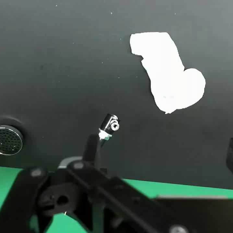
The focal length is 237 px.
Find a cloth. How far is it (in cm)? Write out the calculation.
Location: (166, 74)
Endpoints: (152, 32), (187, 107)
Span in the image = sqrt((187 - 152)^2 + (107 - 32)^2) = 83 px
Actual span ≈ 22.2 cm
Distance from the camera = focal length * actual span / span in the image = 237 * 22.2 / 83 = 63.4 cm
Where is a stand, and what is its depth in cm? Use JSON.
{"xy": [108, 125], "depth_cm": 49.3}
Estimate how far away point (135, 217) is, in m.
0.08
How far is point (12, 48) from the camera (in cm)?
56.2
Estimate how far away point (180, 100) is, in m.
0.64
